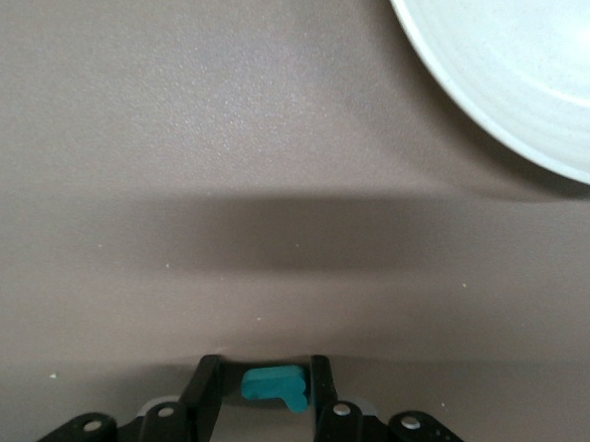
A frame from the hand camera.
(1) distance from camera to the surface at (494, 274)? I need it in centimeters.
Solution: 15.1 centimeters.
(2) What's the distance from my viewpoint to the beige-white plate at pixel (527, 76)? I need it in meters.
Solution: 0.135 meters.
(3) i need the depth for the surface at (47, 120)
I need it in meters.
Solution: 0.138 meters.
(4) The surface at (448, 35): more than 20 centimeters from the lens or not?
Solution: No.
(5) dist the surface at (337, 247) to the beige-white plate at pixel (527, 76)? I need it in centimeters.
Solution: 8.8 centimeters.
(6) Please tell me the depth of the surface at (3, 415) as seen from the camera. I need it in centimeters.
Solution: 15.4 centimeters.
